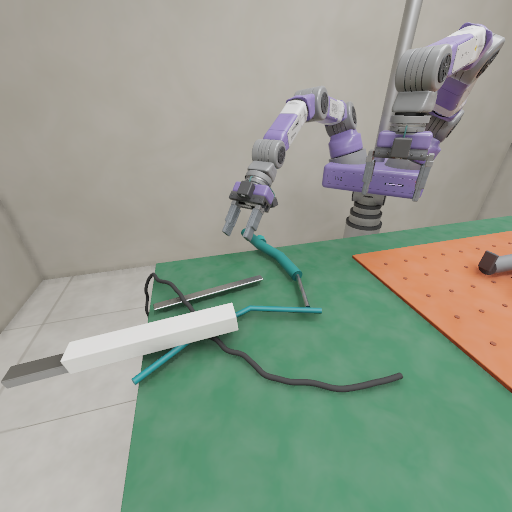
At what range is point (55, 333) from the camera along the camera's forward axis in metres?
1.36

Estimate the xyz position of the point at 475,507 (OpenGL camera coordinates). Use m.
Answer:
(0.206, -0.236, -0.236)

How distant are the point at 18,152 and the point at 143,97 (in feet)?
2.50

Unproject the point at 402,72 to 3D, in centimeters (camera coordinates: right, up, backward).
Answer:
(26.6, 33.3, -45.5)

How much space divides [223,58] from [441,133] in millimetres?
1232

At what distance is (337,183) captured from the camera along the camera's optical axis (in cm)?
105.5

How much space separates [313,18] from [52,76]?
146.6cm

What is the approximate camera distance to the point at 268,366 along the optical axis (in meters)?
0.37

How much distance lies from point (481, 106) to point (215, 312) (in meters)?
2.81

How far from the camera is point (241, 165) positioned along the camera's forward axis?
5.773ft

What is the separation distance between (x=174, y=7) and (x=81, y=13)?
17.49 inches

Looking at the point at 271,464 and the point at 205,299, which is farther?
the point at 205,299

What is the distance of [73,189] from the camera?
1566mm

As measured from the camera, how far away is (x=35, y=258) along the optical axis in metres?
1.71

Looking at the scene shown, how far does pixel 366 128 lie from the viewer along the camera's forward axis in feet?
6.12

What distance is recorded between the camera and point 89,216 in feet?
5.46

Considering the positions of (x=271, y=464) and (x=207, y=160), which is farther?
(x=207, y=160)

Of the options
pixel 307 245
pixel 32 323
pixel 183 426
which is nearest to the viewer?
pixel 183 426

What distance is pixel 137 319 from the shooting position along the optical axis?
1.45 metres

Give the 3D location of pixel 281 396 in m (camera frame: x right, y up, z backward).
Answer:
(0.033, -0.184, -0.328)

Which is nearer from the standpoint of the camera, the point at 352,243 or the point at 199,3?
the point at 352,243

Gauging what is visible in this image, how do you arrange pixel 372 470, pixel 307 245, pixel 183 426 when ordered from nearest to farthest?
pixel 372 470
pixel 183 426
pixel 307 245

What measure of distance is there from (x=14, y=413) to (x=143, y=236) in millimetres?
1136
